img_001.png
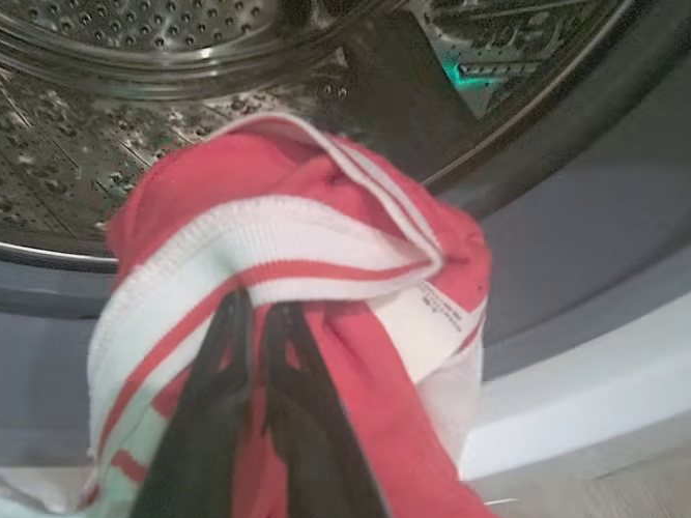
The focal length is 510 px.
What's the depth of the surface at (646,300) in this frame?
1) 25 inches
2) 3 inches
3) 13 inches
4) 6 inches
4)
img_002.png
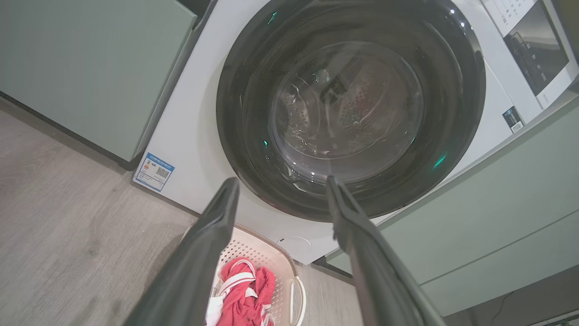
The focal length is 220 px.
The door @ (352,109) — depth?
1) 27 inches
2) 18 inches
2)
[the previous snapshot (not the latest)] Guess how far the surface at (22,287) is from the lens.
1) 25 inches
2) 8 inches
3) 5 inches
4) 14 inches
2)
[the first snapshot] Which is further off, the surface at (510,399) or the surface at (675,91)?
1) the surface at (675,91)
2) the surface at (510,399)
2)
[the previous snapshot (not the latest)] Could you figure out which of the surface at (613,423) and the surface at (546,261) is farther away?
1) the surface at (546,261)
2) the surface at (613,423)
2)
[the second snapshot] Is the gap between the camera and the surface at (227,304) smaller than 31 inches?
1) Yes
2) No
1)
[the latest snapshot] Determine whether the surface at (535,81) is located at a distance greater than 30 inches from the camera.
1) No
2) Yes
1)
